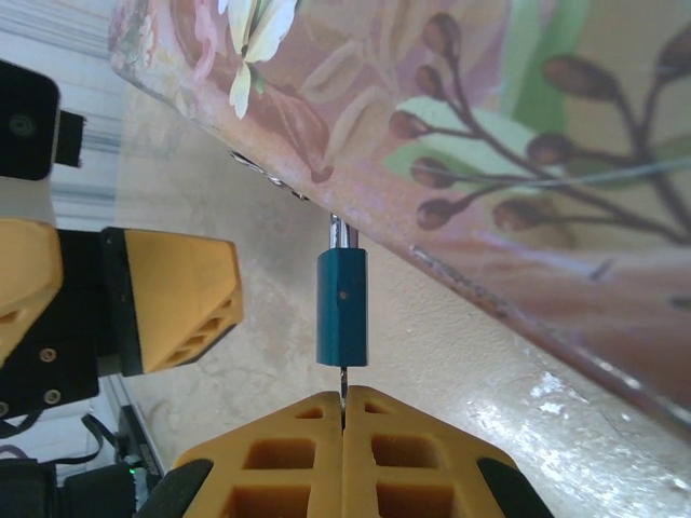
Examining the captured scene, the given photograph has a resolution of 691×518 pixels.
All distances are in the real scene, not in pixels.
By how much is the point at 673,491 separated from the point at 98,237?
0.661 ft

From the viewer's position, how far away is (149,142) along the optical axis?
0.42 m

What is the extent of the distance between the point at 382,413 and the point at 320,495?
0.03 metres

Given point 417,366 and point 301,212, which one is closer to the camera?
point 417,366

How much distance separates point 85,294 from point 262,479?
0.469ft

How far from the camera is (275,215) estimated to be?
0.748 ft

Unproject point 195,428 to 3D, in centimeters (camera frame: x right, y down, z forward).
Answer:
(-10.9, 12.9, 31.5)

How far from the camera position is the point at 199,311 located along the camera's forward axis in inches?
5.74

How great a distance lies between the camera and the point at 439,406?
14.2 cm

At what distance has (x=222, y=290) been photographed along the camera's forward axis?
0.14 meters

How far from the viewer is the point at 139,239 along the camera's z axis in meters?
0.16

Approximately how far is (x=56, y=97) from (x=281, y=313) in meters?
0.14

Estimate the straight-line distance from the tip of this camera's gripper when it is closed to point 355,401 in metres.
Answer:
0.01

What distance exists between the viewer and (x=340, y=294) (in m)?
0.08

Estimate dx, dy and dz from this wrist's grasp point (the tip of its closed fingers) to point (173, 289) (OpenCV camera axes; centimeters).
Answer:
(-6.2, -2.2, 5.9)

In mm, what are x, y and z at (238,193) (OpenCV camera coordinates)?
(-65, -39, 264)

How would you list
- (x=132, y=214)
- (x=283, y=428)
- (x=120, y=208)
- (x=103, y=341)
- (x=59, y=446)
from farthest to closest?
1. (x=59, y=446)
2. (x=120, y=208)
3. (x=132, y=214)
4. (x=103, y=341)
5. (x=283, y=428)

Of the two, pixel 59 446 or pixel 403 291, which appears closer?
pixel 403 291

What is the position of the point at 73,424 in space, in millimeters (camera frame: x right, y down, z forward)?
(-413, 258, 646)

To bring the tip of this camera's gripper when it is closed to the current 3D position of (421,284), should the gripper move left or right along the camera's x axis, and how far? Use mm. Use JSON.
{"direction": "right", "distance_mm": 27}

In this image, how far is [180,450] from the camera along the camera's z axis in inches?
13.38

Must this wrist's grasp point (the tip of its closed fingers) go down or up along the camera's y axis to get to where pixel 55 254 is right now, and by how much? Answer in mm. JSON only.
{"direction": "up", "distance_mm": 34}

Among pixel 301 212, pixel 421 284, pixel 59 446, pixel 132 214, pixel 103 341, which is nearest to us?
pixel 421 284

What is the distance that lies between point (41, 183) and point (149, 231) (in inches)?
2.03

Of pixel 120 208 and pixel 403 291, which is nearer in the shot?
pixel 403 291

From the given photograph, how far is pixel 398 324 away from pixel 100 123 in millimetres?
567

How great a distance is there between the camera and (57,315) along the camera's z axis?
15.9 centimetres
